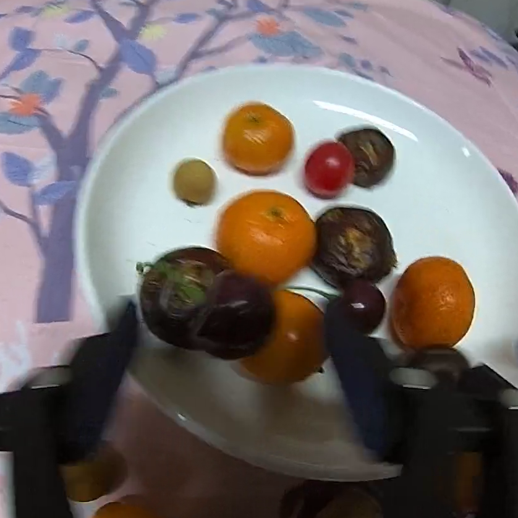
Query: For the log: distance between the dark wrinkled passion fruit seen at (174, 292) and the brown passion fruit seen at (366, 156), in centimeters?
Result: about 14.3 centimeters
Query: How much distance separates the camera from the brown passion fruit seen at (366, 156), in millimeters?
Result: about 218 millimeters
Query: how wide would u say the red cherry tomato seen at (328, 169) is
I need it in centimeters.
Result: about 3.3 centimeters
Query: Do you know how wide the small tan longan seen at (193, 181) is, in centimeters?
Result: about 2.4 centimeters
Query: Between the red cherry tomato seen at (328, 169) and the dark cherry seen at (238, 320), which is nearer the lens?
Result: the dark cherry
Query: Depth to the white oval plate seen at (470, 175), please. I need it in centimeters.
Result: about 22.3 centimeters
